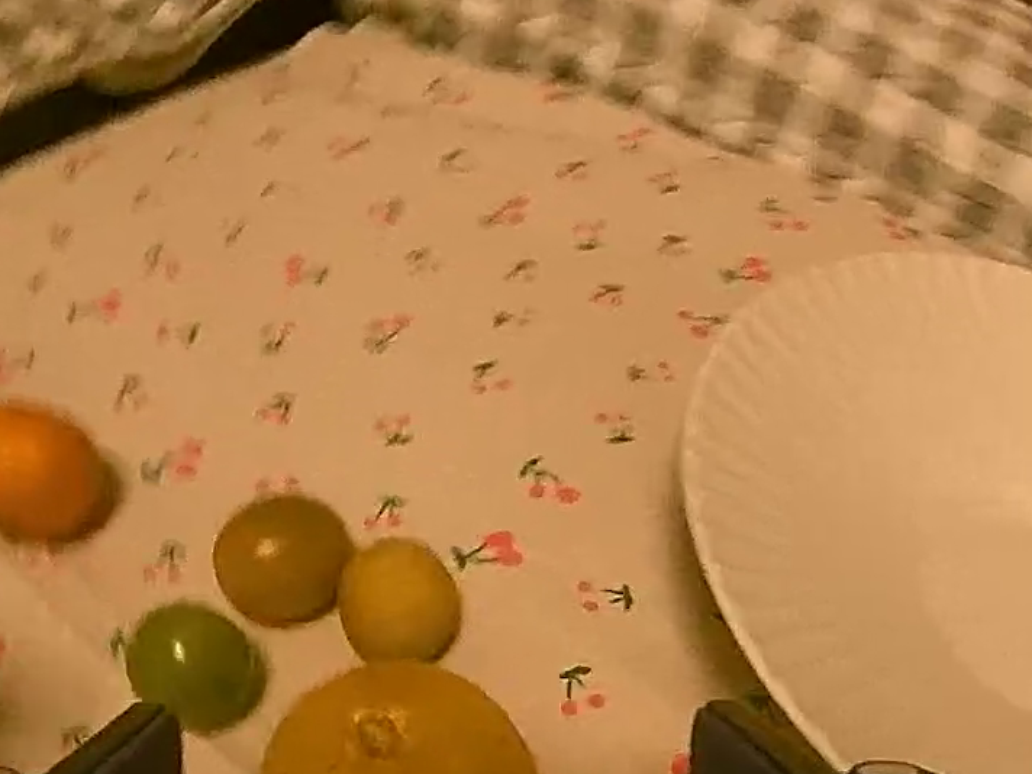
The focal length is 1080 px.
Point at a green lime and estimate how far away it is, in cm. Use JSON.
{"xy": [190, 660], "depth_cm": 21.9}
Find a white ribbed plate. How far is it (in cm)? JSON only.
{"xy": [1003, 541], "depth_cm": 26.9}
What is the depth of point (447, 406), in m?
0.305
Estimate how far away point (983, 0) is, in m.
0.416
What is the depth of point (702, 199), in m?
0.377
